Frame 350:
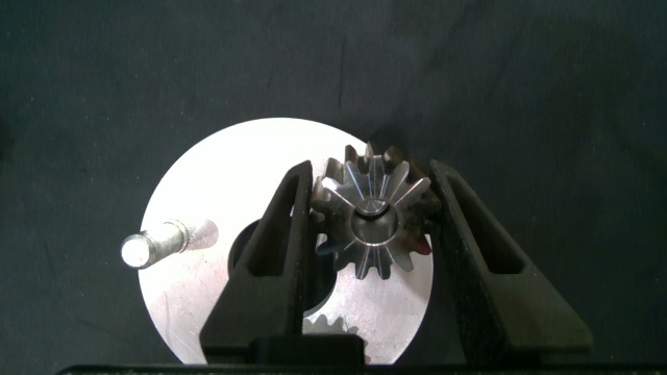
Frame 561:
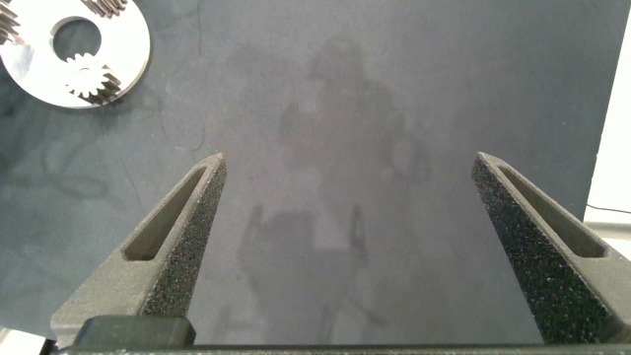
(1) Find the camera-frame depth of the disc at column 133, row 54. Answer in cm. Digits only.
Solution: 33.0
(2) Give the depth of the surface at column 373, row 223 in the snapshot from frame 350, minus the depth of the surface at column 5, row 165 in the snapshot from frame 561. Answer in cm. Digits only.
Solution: -20.9
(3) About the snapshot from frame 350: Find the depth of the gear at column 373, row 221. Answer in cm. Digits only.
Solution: 10.6
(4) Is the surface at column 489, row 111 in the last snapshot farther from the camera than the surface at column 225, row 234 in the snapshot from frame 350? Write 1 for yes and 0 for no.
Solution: 1
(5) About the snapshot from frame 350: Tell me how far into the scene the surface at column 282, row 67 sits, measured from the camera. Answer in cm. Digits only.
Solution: 15.3
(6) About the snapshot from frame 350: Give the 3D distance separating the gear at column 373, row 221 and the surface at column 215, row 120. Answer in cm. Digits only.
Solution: 9.5
